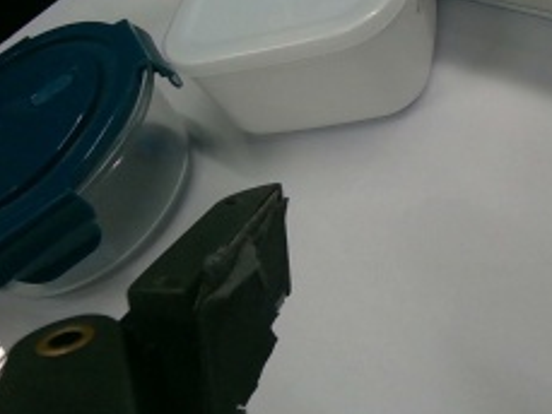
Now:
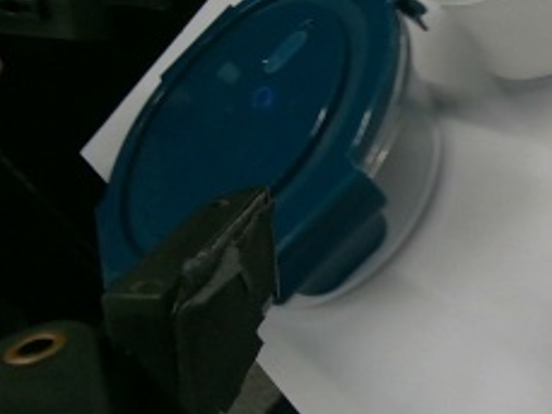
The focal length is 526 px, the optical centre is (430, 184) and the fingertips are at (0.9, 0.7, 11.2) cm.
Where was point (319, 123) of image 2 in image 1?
[61, 146]
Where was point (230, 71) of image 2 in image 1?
[3, 98]
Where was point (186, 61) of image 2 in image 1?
out of view
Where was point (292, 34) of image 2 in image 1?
[61, 76]
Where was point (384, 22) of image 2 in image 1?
[127, 80]
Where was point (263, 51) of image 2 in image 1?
[35, 86]
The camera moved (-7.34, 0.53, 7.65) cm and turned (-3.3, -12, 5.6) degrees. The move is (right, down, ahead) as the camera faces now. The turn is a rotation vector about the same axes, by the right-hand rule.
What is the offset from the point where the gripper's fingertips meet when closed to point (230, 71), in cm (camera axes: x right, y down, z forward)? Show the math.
Same point in image 1: (3, 98)
Lens distortion: small
Corrected for the turn = (3, 98) rotated by (3.3, 12, -5.6) degrees = (152, 112)
Disparity in x = 152 - 230 = -78 px
Pixels from centre = 152 - 430 = -278 px
Depth = (focal length * move right - pixels from centre * move ahead) / disparity = (526 * (-7.34) - (-278) * 7.65) / (-78) = (-3860.84 - (-2126.7)) / (-78) = -1734.14 / (-78) = 22.2 cm
Right of the camera = (x - centre x) * depth / focal length = (230 - 430) * 22.2 / 526 = -8.4 cm
Down from the camera = (y - centre y) * depth / focal length = (71 - 184) * 22.2 / 526 = -4.8 cm
From the fingertips = (right, down, depth) - fingertips = (-8.4, -4.8, 22.2) - (0.9, 0.7, 11.2) = (-9.3, -5.5, 11.0) cm
Between the fingers? no
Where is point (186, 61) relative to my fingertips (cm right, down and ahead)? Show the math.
Same point in image 1: out of view, so can't triangulate
Depth: about 24.0 cm
Right of the camera = (x - centre x) * depth / focal length = (186 - 430) * 24.0 / 526 = -11.1 cm
Down from the camera = (y - centre y) * depth / focal length = (61 - 184) * 24.0 / 526 = -5.6 cm
From the fingertips = (right, down, depth) - fingertips = (-11.1, -5.6, 24.0) - (0.9, 0.7, 11.2) = (-12.0, -6.3, 12.8) cm
Between the fingers? no
